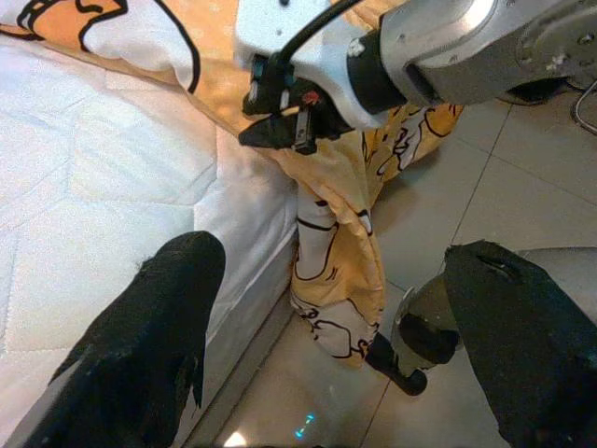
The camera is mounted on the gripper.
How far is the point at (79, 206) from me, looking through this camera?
27.8 cm

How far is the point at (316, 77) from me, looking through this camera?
21.4 cm

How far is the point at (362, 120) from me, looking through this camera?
23.2 cm

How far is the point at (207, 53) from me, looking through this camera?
31.1 cm

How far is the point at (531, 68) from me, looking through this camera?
17.3 cm

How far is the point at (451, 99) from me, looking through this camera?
20.2 cm

